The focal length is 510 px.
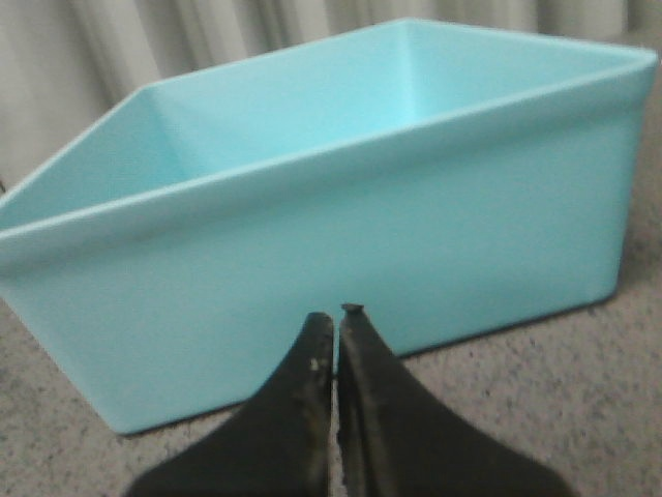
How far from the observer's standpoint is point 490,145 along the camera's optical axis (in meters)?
0.16

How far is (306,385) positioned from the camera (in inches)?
3.08

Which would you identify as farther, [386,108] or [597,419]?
[386,108]

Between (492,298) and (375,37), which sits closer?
(492,298)

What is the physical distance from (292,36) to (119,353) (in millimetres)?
515

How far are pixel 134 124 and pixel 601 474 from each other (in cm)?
32.9

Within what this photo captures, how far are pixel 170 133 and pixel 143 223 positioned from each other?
28.0 centimetres

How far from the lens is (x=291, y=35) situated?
2.019ft

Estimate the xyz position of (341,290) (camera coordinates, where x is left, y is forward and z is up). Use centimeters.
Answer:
(-0.4, 18.4, -2.3)

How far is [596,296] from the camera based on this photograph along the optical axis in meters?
0.21

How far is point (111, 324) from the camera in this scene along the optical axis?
175mm

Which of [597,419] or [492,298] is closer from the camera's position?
[597,419]

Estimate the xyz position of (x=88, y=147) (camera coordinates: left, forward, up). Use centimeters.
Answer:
(13.0, 27.4, 4.3)

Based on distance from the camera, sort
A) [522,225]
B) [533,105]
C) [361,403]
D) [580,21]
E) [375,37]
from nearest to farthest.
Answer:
1. [361,403]
2. [533,105]
3. [522,225]
4. [375,37]
5. [580,21]

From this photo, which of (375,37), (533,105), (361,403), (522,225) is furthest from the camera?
(375,37)

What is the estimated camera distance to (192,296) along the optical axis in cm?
17.5

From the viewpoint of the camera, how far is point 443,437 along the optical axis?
0.07 m

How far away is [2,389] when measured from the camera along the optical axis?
0.26m

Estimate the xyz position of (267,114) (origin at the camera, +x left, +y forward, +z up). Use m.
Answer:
(0.055, 0.438, 0.097)

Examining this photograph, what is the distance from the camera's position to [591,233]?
7.50 inches

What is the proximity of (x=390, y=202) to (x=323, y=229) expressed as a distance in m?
0.02

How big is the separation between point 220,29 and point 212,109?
0.684 ft

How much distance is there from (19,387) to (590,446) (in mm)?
253
